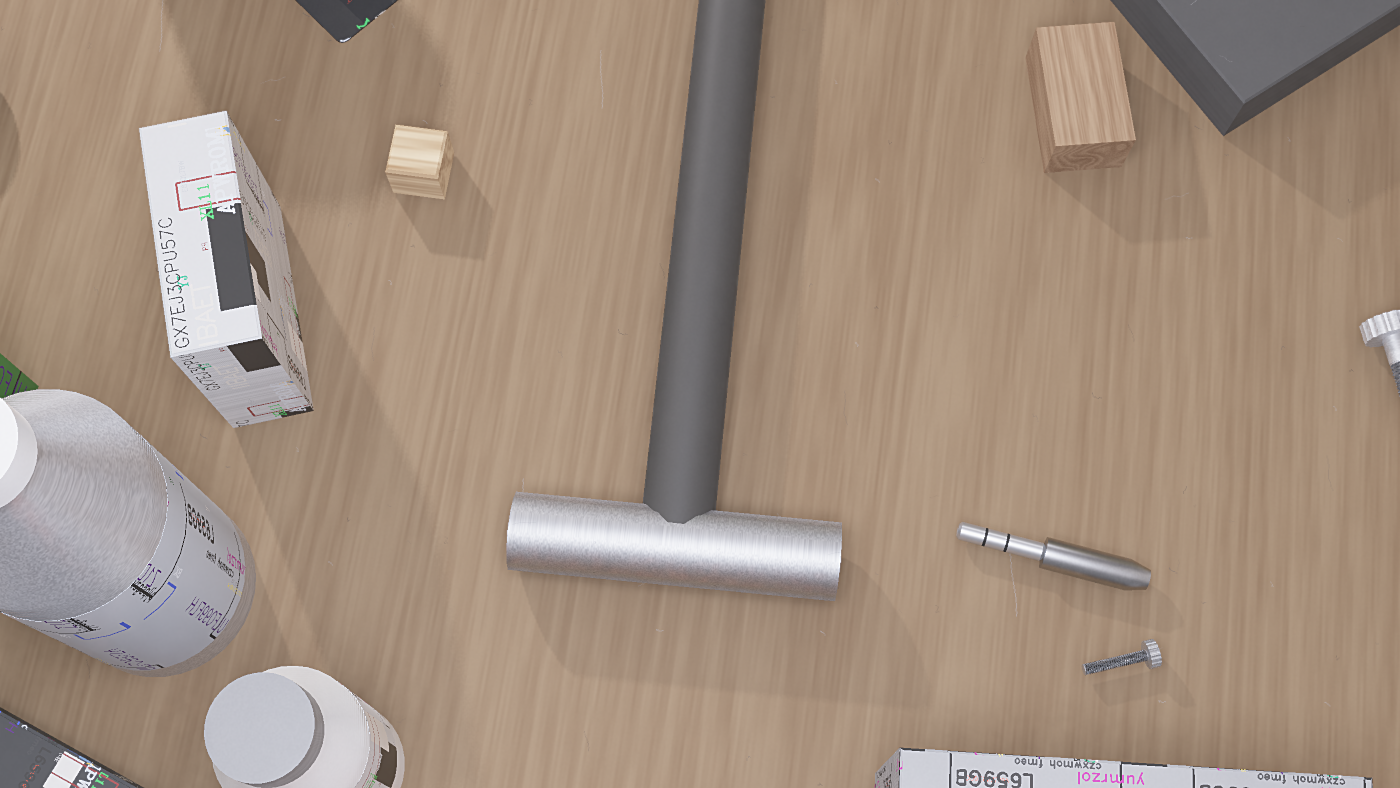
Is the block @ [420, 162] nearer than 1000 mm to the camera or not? yes
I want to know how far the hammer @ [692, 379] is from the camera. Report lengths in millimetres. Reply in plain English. Maybe 581 mm.
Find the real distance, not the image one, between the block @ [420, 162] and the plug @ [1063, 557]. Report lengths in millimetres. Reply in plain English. The distance is about 265 mm.
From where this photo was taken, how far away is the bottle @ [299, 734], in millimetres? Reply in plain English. I'd say 464 mm.
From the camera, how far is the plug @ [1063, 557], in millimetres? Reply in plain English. 576 mm or so.
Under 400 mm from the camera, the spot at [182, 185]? no
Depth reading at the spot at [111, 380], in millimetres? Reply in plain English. It's about 608 mm away.
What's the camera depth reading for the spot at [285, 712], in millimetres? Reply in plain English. Somewhere near 466 mm.
